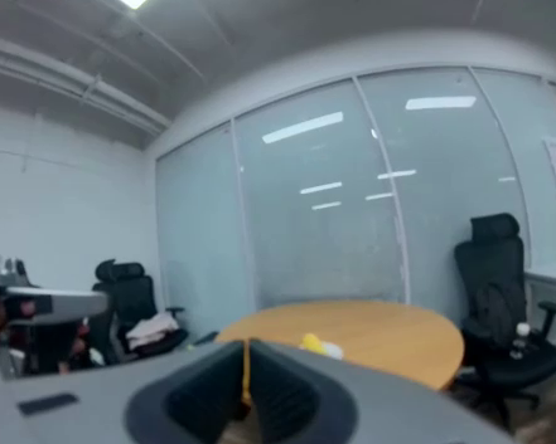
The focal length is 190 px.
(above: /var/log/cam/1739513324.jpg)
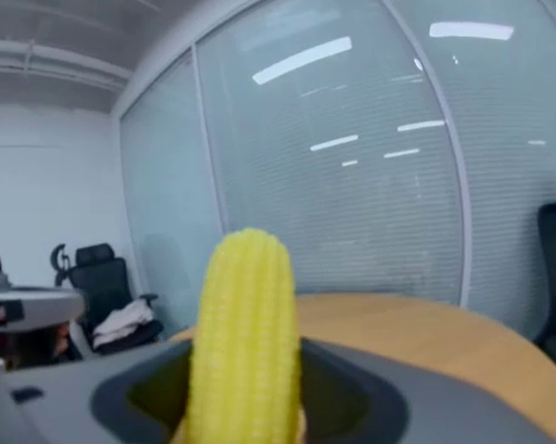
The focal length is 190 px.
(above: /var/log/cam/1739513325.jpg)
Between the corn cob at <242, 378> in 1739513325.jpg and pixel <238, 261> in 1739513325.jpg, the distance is five centimetres.
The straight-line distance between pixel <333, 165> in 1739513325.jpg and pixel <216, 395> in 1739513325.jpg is eighty centimetres.
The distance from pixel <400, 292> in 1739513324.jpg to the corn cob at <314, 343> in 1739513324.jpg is eighty-eight centimetres.
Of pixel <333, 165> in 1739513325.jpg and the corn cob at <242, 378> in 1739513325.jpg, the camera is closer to the corn cob at <242, 378> in 1739513325.jpg.
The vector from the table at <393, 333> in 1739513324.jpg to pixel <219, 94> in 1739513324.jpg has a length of two hundred twenty-nine centimetres.
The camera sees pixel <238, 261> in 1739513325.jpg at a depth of nine centimetres.
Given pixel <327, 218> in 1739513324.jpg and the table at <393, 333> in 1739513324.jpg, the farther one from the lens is pixel <327, 218> in 1739513324.jpg.
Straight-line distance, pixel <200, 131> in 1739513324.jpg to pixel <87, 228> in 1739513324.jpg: one hundred forty-five centimetres.
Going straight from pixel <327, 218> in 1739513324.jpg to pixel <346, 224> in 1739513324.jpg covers thirteen centimetres.
